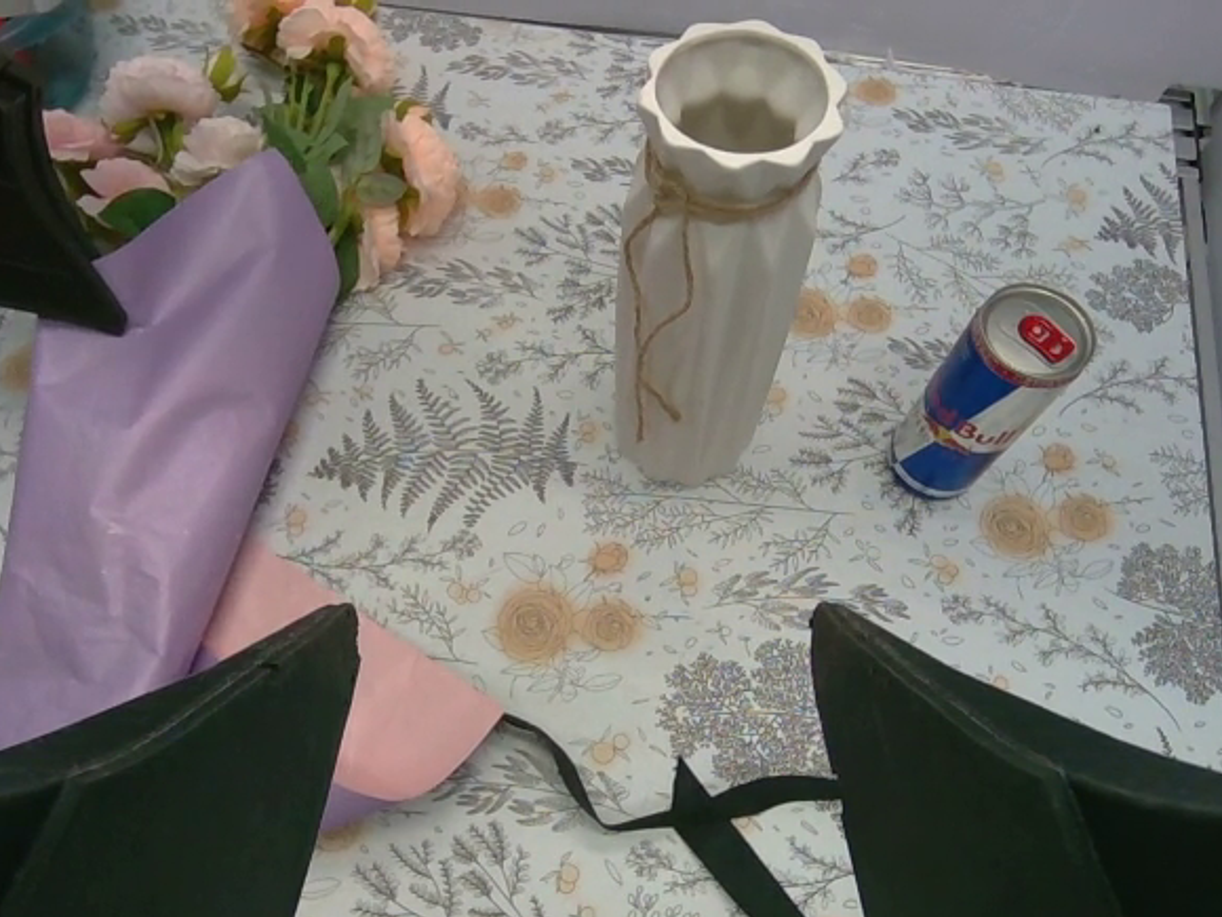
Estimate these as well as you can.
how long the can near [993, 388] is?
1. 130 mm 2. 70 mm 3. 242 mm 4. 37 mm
1.
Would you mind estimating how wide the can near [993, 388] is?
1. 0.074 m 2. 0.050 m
2.
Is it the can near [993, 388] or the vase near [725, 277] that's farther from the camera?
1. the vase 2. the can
2.
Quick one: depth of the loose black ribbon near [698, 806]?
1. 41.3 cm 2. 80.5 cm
1.
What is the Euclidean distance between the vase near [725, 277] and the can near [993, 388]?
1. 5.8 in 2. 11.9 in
1.
